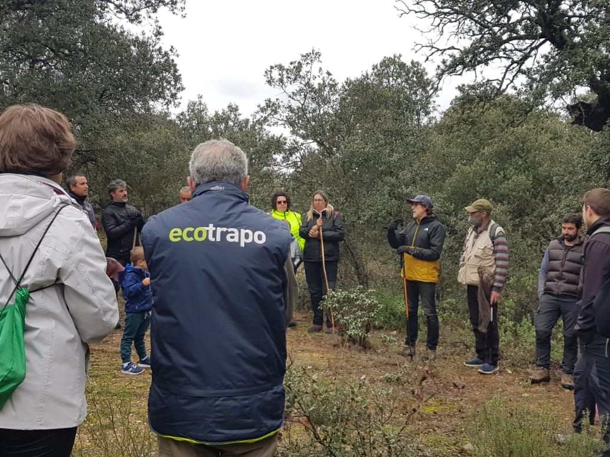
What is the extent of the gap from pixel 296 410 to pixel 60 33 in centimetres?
1211

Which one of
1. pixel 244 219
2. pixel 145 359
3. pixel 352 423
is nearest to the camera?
pixel 244 219

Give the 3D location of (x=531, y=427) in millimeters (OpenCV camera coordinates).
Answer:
(1487, 1303, 3670)

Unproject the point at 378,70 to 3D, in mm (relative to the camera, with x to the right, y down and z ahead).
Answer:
(2187, -4665, 16681)

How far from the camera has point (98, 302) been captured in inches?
81.3

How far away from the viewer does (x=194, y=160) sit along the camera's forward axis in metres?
2.53

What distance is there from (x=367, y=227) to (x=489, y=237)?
5.22 m

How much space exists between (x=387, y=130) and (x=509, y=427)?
10.1 meters

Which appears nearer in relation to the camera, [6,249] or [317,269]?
[6,249]

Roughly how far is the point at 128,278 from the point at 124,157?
29.8 ft

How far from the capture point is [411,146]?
43.1 feet

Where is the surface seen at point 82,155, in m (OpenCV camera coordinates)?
(-5.41, -1.78, 14.08)

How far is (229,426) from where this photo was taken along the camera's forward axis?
2.16 m

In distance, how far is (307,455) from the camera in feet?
10.9

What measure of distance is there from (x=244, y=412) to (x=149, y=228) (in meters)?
0.83

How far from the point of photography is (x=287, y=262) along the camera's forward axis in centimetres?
241

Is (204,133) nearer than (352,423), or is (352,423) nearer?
(352,423)

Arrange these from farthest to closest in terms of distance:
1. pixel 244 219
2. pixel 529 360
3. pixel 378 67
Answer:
pixel 378 67 > pixel 529 360 > pixel 244 219

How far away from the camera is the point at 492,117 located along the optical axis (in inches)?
579

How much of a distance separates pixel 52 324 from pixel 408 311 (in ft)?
19.9

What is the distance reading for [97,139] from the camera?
13.7 metres

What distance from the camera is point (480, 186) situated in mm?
13672

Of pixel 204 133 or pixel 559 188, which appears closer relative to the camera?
pixel 559 188
